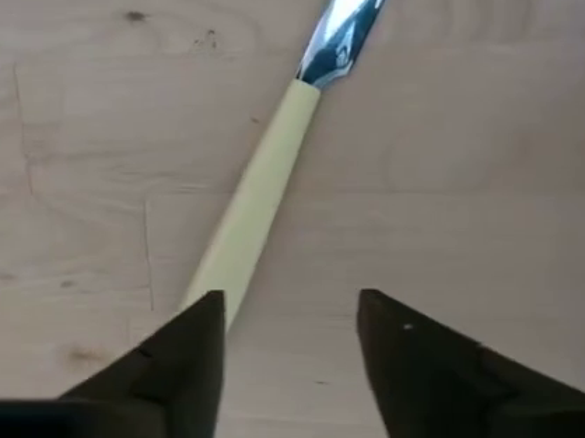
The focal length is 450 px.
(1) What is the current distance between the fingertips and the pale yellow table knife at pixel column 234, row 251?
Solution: roughly 2.4 inches
